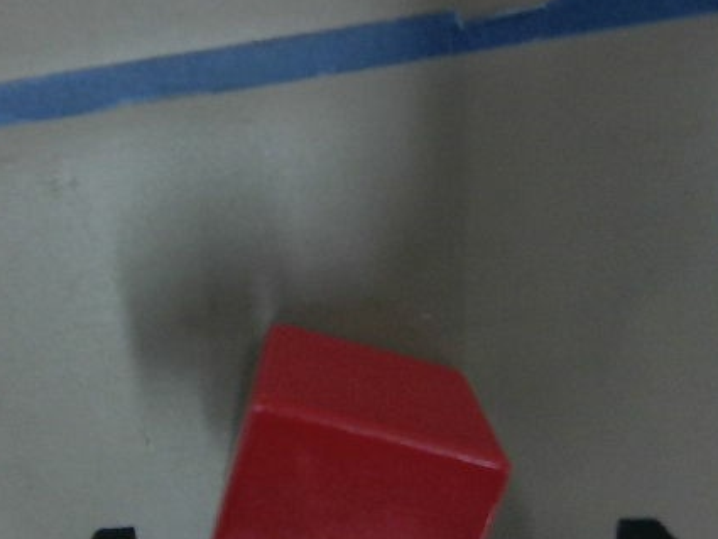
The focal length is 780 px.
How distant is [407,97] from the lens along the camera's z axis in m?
0.178

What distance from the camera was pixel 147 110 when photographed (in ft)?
0.578

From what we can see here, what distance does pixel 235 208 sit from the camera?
0.599 feet

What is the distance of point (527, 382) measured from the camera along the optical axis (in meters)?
0.197

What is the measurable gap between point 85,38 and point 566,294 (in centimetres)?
12.7

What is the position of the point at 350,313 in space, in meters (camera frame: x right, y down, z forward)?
(-0.002, 0.011, 0.190)

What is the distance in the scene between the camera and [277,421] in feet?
0.475

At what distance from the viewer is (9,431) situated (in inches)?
7.62

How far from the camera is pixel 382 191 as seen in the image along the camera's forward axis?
0.601ft

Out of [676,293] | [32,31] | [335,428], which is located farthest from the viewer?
[676,293]

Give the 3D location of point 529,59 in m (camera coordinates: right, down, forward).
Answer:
(0.038, -0.047, 0.177)

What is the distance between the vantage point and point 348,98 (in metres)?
0.178

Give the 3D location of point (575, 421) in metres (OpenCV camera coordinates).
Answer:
(0.054, 0.038, 0.200)

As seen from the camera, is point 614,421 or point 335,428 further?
point 614,421

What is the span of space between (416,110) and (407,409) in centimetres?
6.8

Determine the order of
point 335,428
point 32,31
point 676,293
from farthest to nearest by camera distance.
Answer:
point 676,293 → point 32,31 → point 335,428

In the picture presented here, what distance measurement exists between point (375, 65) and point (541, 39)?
3.7cm

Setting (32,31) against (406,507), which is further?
(32,31)

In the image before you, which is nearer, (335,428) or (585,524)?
(335,428)

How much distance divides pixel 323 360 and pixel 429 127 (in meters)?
0.058

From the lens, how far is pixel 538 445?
201mm

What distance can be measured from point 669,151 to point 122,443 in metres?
0.150

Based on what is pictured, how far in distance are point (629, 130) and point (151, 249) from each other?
0.376 ft
